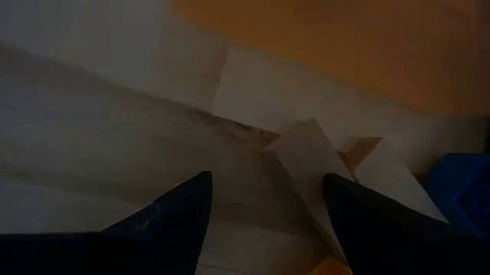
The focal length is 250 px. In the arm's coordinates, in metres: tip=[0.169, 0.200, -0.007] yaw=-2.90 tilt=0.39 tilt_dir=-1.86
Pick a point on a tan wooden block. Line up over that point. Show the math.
Tan wooden block: at (307, 164)
Where the gripper would land: (268, 179)
Offset right in the image ≈ 0.015 m
Offset up in the image ≈ 0.007 m
Image right, in the arm's axes = (cos(yaw), sin(yaw)) = (cos(-2.90), sin(-2.90)) = (-0.971, -0.239)
Image up, in the arm's axes = (-sin(yaw), cos(yaw)) = (0.239, -0.971)
Move = offset right · image right + offset up · image up = 0.015 · (-0.971, -0.239) + 0.007 · (0.239, -0.971) = (-0.013, -0.010) m
Goal = tip + move = (0.169, 0.200) + (-0.013, -0.010) = (0.156, 0.190) m
Length of the move = √((-0.013)² + (-0.010)²) = 0.016 m
Lined up already (within 0.02 m)? 0.016 < 0.02, so yes
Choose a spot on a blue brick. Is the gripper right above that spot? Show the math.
Blue brick: at (462, 183)
Where the gripper would land: (268, 179)
Offset right in the image ≈ 0.096 m
Offset up in the image ≈ -0.004 m
Image right, in the arm's axes = (cos(yaw), sin(yaw)) = (cos(-2.90), sin(-2.90)) = (-0.971, -0.239)
Image up, in the arm's axes = (-sin(yaw), cos(yaw)) = (0.239, -0.971)
Move = offset right · image right + offset up · image up = 0.096 · (-0.971, -0.239) + (-0.004) · (0.239, -0.971) = (-0.094, -0.019) m
Goal = tip + move = (0.169, 0.200) + (-0.094, -0.019) = (0.075, 0.181) m
Length of the move = √((-0.094)² + (-0.019)²) = 0.096 m
Lined up (within 0.02 m)? 0.096 ≥ 0.02, so no
